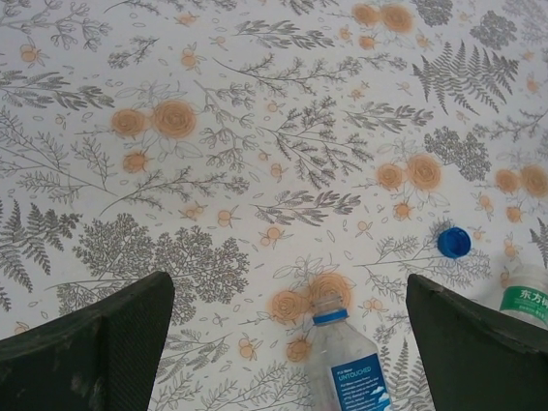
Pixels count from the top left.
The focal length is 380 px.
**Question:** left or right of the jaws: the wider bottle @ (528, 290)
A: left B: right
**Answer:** B: right

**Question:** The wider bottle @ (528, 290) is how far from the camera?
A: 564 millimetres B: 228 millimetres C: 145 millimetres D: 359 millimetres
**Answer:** D: 359 millimetres

